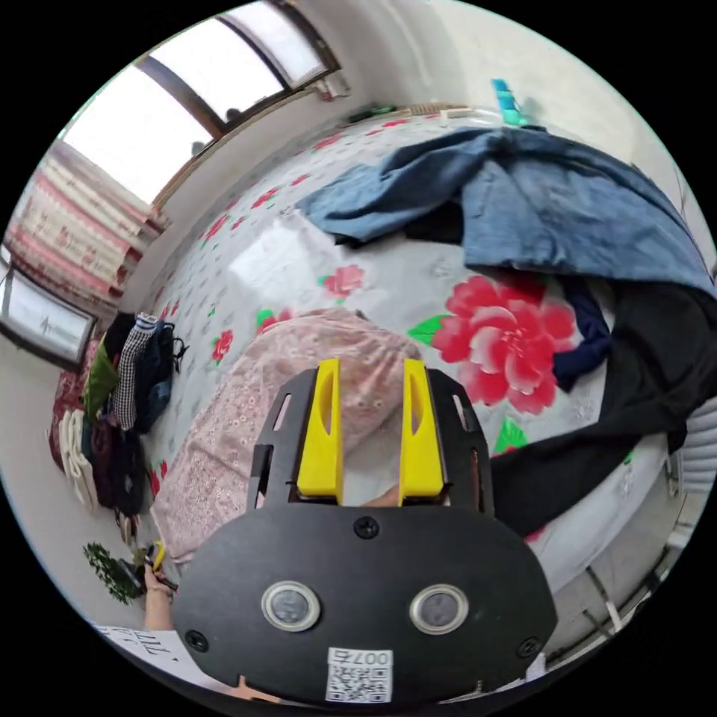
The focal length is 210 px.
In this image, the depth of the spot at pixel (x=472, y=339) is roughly 282 millimetres.
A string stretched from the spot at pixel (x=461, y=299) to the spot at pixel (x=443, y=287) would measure 40 millimetres.
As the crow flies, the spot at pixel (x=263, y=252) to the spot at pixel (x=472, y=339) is 654 millimetres.
